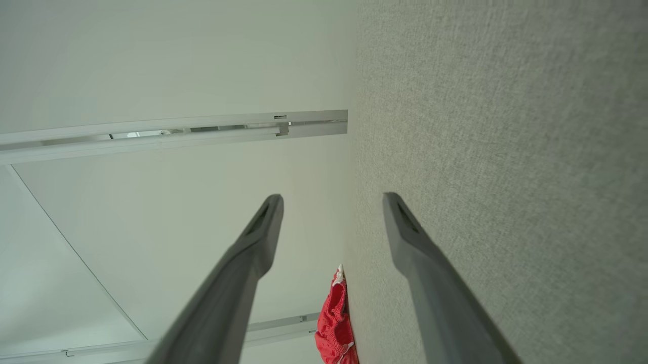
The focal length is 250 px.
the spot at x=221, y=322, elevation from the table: 13.4 cm
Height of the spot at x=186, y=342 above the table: 14.1 cm
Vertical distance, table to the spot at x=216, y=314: 13.5 cm
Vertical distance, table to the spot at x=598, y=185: 0.0 cm
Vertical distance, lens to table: 11.9 cm
